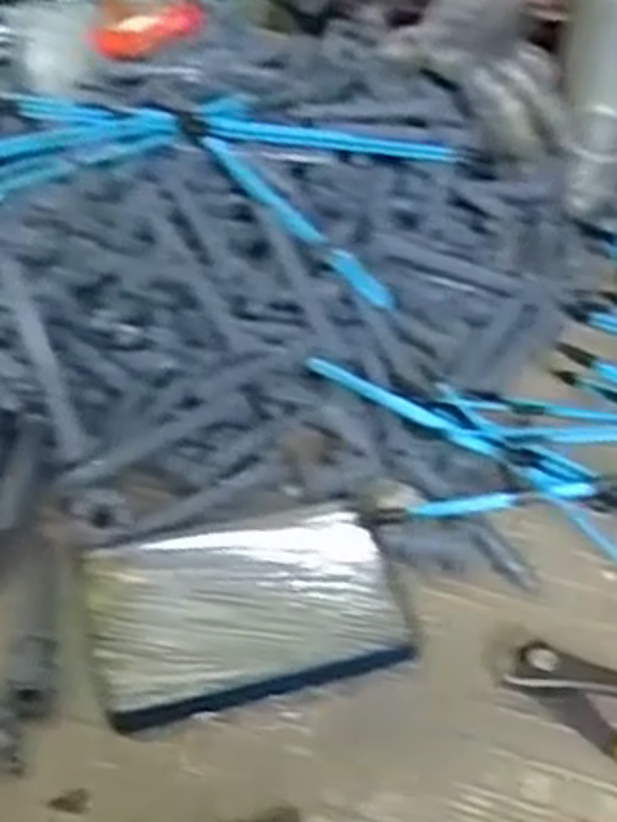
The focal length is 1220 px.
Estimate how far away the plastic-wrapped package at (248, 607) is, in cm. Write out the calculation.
Edges: (89, 651), (395, 574)
Real span ≈ 13.4 cm
Span in pixels = √((395 - 89)² + (651 - 574)²) = 316 px
Depth = focal length × real span / span in pixels = 1220 × 13.4 / 316 = 51.7 cm
